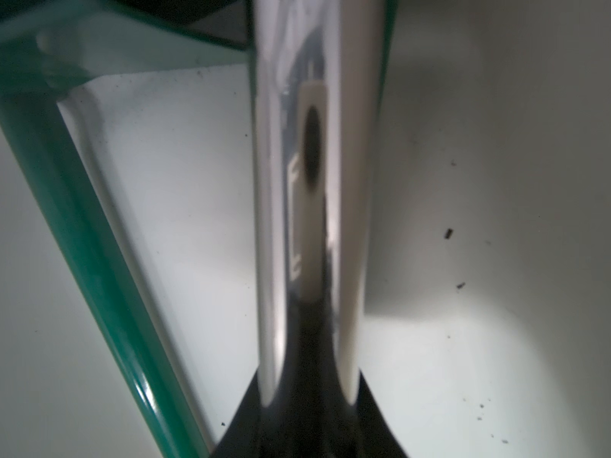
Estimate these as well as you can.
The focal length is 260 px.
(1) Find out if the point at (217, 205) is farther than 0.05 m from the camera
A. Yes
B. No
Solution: A
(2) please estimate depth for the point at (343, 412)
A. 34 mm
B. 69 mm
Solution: B
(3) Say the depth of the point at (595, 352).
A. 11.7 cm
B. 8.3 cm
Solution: B
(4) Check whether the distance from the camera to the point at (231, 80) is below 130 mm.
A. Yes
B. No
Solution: A
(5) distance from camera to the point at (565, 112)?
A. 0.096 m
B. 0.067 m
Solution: B
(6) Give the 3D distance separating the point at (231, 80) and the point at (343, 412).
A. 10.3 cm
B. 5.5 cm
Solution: A
